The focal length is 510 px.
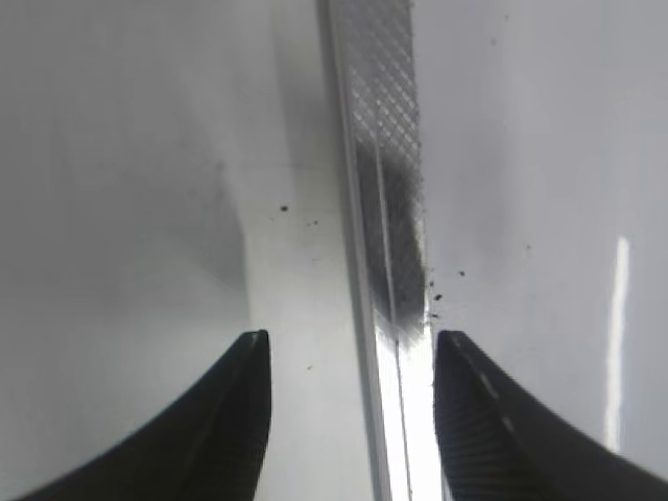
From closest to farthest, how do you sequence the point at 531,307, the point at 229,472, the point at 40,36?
the point at 229,472, the point at 40,36, the point at 531,307

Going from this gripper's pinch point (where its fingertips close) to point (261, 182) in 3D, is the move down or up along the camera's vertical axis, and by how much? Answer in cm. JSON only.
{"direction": "up", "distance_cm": 5.0}

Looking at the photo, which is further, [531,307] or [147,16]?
[531,307]

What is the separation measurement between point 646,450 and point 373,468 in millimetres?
103

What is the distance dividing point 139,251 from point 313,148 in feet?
0.184

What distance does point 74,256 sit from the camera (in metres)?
0.141

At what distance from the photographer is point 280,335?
0.518 ft

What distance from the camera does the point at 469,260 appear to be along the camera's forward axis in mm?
158

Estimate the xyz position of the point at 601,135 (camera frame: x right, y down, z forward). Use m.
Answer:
(0.079, -0.029, 0.153)

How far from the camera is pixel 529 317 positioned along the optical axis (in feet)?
0.547

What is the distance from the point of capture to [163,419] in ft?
0.271

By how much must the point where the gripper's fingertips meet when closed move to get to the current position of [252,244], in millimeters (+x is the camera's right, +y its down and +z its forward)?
(-26, -32, 28)

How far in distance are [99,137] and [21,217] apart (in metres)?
0.030

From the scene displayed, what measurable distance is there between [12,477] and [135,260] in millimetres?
80

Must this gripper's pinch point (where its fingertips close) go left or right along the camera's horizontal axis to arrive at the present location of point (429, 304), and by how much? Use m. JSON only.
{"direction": "right", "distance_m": 0.027}

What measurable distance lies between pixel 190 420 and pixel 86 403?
0.088 m

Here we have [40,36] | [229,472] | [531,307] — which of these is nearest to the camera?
[229,472]

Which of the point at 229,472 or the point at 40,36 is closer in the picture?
the point at 229,472

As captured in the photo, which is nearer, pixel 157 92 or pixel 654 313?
pixel 157 92

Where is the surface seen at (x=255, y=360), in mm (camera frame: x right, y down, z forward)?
(-16, 26, 105)

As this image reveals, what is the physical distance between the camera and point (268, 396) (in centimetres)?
11.9

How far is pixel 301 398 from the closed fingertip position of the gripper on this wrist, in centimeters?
5.0

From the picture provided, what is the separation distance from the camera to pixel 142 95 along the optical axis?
5.21 inches

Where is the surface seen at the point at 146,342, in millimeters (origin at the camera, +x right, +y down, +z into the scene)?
(-55, 32, 151)

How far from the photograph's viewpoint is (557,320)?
169mm

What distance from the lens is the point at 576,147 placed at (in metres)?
0.153

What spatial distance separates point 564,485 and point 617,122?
0.122m
